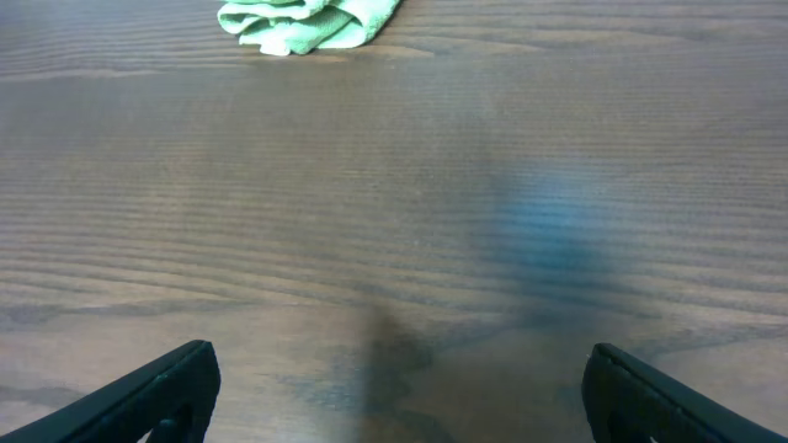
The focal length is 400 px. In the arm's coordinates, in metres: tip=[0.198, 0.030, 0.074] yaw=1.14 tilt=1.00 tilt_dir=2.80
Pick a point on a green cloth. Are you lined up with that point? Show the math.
Green cloth: pixel (297, 26)
Where the gripper would land if lowered straight down: (421, 405)
Gap right in the image ~ -0.081 m
Gap up in the image ~ 0.244 m
Image right, in the arm's axes = (cos(yaw), sin(yaw)) = (cos(1.14), sin(1.14)) = (0.418, 0.909)
Image up, in the arm's axes = (-sin(yaw), cos(yaw)) = (-0.909, 0.418)
Move = gap right * image right + gap up * image up = -0.081 * (0.418, 0.909) + 0.244 * (-0.909, 0.418) = (-0.256, 0.028) m
Goal = tip + move = (0.198, 0.030) + (-0.256, 0.028) = (-0.058, 0.058) m
Distance to move = sqrt((-0.256)**2 + 0.028**2) = 0.258 m
Lined up (within 0.02 m)? 0.258 >= 0.02, so no
